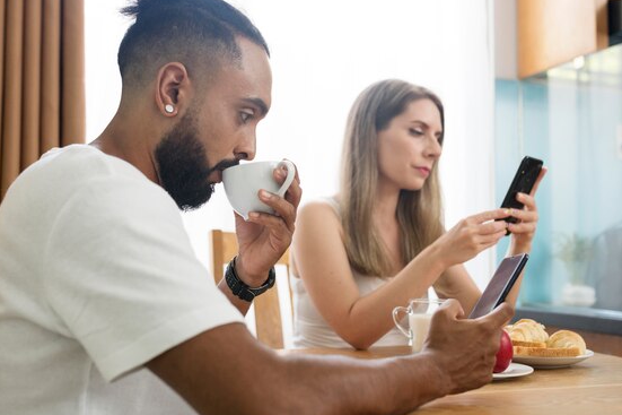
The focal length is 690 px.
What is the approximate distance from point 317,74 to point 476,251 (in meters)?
1.51

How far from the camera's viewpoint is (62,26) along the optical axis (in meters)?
2.32

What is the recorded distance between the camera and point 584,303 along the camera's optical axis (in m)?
2.75

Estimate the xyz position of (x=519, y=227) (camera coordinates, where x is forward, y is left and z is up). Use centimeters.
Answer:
(164, -49, -5)

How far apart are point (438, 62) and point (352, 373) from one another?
260 centimetres

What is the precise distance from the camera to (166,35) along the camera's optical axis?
98cm

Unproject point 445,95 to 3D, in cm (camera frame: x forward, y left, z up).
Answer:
(313, -61, 51)

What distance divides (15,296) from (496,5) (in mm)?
2965

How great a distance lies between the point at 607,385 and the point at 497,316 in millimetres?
270

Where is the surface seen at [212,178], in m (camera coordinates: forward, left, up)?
(1.00, 0.14, 0.04)

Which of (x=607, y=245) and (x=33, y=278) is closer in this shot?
(x=33, y=278)

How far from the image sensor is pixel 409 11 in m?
3.06

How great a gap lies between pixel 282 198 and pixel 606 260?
6.45 feet

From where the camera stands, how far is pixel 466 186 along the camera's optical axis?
314 cm

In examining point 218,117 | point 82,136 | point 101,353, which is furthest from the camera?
point 82,136

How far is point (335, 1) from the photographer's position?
9.57 feet

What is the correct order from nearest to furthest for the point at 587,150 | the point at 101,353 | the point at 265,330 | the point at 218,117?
the point at 101,353 → the point at 218,117 → the point at 265,330 → the point at 587,150

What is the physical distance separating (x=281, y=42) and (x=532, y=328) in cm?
186

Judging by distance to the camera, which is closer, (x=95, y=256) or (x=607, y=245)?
(x=95, y=256)

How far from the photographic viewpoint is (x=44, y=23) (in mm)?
2287

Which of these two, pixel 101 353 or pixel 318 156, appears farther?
pixel 318 156

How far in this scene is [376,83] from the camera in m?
2.04

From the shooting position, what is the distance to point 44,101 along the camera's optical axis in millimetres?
2285
